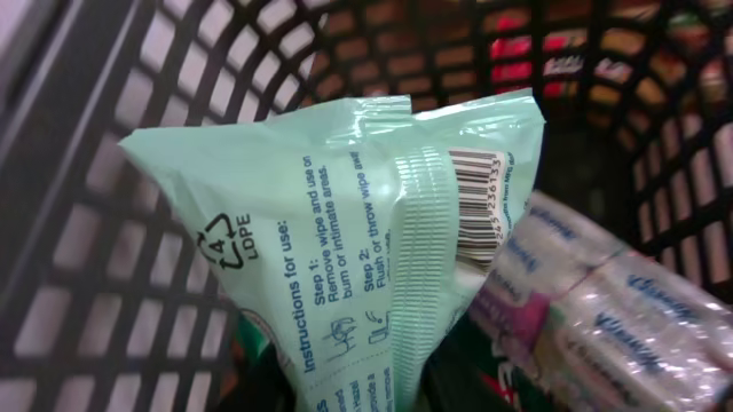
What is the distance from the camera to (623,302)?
0.486 feet

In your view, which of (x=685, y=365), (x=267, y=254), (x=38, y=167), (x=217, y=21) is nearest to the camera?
(x=267, y=254)

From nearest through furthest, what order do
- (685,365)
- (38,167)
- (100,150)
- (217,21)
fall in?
(685,365), (38,167), (100,150), (217,21)

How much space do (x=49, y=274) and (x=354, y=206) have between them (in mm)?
164

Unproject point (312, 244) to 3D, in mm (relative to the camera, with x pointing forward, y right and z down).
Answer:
(62, -9, 6)

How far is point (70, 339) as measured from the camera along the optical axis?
0.162 m

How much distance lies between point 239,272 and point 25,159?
0.493 ft

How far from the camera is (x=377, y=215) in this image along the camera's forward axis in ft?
0.210

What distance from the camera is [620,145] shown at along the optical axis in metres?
0.265

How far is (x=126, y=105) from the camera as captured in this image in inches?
7.26

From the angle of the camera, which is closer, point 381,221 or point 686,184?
point 381,221

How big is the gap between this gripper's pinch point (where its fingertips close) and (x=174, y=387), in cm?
16.7

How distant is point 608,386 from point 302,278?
144 millimetres

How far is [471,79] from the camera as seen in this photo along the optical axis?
273 mm

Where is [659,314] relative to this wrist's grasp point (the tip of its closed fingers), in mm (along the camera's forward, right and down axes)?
(46, 113, 8)

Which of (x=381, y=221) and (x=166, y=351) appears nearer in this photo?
(x=381, y=221)

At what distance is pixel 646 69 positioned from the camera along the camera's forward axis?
0.213 m

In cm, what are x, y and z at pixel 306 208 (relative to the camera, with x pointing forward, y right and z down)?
(6.1, -1.0, 0.0)

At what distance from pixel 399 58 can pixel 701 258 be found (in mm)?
210

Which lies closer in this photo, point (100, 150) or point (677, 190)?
point (100, 150)

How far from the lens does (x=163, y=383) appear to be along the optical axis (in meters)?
0.199

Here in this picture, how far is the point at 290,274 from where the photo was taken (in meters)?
0.061

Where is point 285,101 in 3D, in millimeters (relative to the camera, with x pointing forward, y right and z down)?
(282, -62, -80)

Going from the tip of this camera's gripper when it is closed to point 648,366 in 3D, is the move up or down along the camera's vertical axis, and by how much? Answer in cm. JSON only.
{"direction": "down", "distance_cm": 2.5}

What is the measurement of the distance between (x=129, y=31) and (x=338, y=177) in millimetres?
188

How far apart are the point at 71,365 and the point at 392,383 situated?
16.6 cm

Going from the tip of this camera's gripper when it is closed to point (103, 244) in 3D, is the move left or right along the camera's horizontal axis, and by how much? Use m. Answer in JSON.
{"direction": "left", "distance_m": 0.124}
